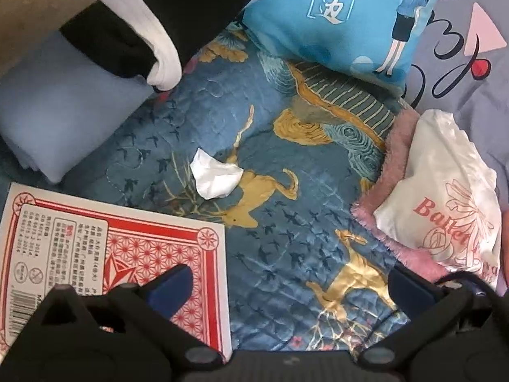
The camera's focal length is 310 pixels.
2 cm wide hole, the crumpled tissue at column 214, row 177 pass or not
Answer:
no
Which sits closer to the camera, the red-patterned card box at column 110, row 253 or the blue deer-print quilt at column 262, row 179, in this frame? Answer in a sentence.
Answer:
The red-patterned card box is nearer.
